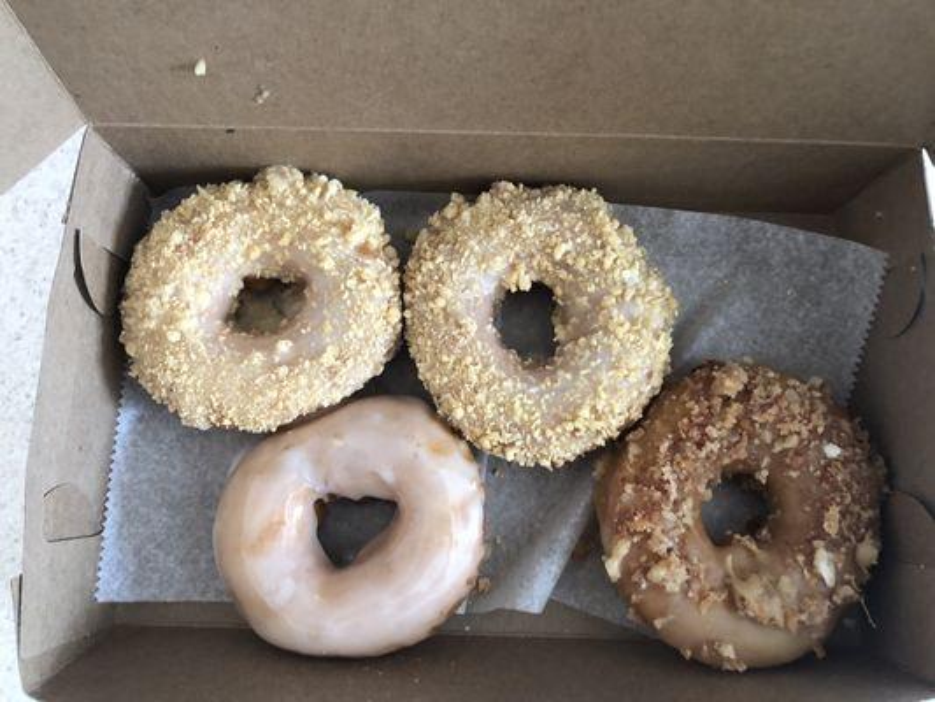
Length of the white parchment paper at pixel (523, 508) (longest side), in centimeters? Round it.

26 centimetres

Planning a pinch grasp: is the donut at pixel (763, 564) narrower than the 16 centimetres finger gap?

yes

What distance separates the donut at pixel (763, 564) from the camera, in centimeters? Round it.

44 centimetres

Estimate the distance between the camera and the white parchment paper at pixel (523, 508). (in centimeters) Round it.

47 centimetres

